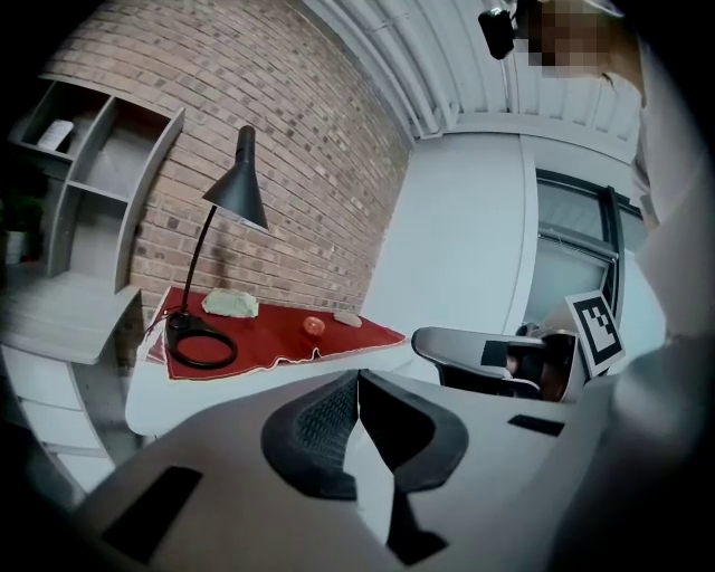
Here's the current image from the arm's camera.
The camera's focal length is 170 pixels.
straight-line distance point (441, 339) to point (425, 322) (meters): 1.076
straight-line distance point (320, 343) to point (320, 282) (meters): 0.540
straight-line distance point (456, 362) to point (211, 346) (meters): 0.426
range offset point (330, 280) behind point (211, 346) (meters): 0.798
point (320, 282) depth (from camera) (meters): 1.016
point (456, 362) range from camera (meters): 0.114
farther from camera (point (425, 322) vs point (320, 343)): point (425, 322)
point (441, 339) depth (meters): 0.131
